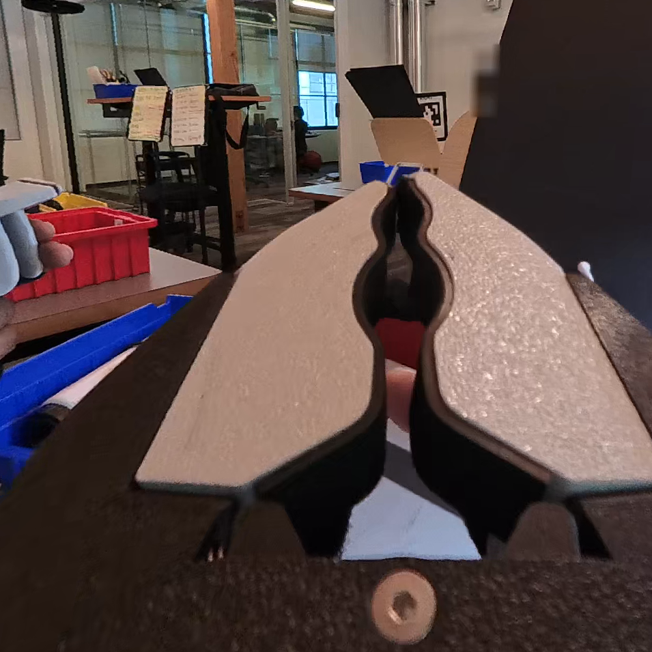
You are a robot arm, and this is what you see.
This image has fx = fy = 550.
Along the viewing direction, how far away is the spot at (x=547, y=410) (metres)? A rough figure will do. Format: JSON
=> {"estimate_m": 0.07}
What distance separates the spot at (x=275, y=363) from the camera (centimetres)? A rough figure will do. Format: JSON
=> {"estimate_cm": 8}
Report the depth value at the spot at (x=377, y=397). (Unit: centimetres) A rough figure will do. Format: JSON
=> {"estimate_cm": 8}
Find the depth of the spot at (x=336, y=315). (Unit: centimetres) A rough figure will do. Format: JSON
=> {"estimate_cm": 9}
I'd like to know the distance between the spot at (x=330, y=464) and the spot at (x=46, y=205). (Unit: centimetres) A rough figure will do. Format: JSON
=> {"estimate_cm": 150}
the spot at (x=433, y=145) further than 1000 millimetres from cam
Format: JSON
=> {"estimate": true}
